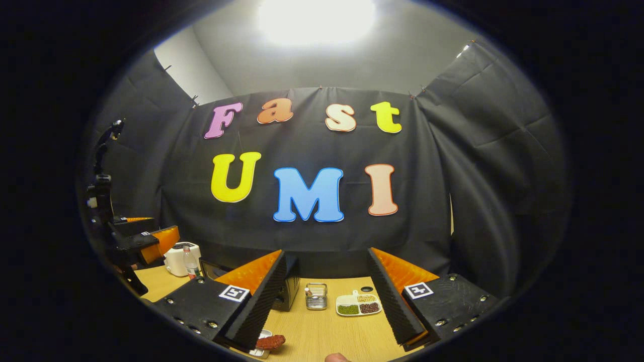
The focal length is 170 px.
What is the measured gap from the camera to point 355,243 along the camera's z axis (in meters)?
0.686

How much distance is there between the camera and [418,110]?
2.807 ft

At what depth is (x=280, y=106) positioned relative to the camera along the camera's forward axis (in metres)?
0.876

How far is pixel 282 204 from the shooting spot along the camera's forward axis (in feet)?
2.422

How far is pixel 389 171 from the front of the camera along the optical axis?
0.765m

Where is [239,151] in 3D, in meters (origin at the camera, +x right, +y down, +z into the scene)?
(-0.478, -0.211, 0.807)

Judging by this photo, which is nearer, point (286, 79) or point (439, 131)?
point (439, 131)

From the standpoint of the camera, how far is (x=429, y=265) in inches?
23.88

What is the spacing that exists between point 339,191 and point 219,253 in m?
0.772

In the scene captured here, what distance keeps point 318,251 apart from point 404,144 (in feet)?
2.566

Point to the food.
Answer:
(270, 342)

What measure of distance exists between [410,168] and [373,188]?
260mm

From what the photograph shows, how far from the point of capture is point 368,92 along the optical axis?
932 mm

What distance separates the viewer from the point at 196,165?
79.3 centimetres

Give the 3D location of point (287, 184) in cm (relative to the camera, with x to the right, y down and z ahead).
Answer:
(-17.5, -0.1, 75.9)

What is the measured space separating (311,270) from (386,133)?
90.8 centimetres

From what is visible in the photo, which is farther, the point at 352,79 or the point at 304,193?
the point at 352,79

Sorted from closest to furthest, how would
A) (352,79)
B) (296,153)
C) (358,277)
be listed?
(358,277)
(296,153)
(352,79)
